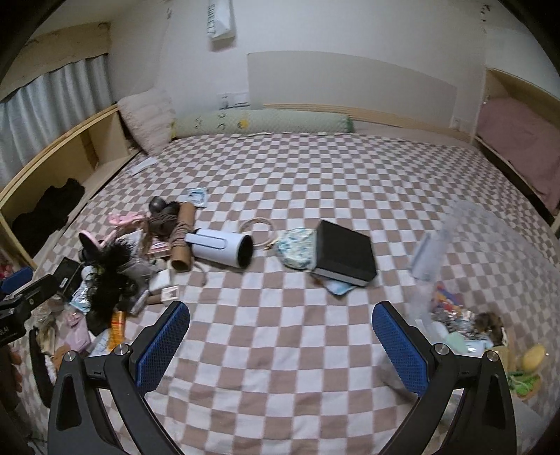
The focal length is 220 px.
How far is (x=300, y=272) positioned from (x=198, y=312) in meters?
0.207

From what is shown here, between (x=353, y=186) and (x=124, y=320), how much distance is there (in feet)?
2.229

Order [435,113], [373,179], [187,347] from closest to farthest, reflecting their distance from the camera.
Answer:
[187,347] < [373,179] < [435,113]

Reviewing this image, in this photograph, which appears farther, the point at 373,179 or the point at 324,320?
the point at 373,179

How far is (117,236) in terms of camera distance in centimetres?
45.4

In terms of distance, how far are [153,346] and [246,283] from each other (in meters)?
0.333

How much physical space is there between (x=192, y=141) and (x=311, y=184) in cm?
65.5

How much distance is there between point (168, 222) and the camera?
44.8 centimetres

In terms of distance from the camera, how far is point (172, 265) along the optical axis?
0.406 metres

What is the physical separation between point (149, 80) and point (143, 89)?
0.073 metres

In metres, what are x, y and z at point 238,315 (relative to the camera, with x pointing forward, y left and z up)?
(0.354, 0.074, -0.128)

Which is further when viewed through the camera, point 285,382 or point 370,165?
point 370,165

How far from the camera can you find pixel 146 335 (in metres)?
0.075

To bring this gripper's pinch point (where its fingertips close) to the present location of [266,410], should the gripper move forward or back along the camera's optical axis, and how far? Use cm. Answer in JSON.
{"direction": "forward", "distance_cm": 10.8}

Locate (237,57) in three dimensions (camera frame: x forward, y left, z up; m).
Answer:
(0.753, 0.218, 0.892)

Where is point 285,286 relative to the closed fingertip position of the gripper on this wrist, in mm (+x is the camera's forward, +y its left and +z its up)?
(261, -5, -47)

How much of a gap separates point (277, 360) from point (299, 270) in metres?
0.179

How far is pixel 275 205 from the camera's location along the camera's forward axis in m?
0.549

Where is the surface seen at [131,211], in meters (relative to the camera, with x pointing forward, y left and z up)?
(0.560, 0.473, 0.094)

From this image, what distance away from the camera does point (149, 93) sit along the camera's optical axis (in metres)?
0.735

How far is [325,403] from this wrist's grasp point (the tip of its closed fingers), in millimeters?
233

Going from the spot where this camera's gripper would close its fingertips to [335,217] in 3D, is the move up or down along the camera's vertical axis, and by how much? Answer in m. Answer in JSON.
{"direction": "up", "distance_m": 0.093}

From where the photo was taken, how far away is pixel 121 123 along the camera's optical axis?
0.691 m

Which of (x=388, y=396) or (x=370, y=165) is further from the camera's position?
(x=370, y=165)

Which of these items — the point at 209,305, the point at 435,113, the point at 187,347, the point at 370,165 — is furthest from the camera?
the point at 435,113

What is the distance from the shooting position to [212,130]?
91.6cm

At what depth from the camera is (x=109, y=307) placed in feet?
1.024
